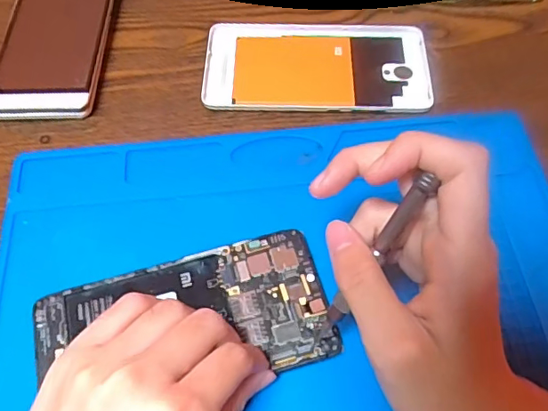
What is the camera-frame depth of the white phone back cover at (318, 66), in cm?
35.6
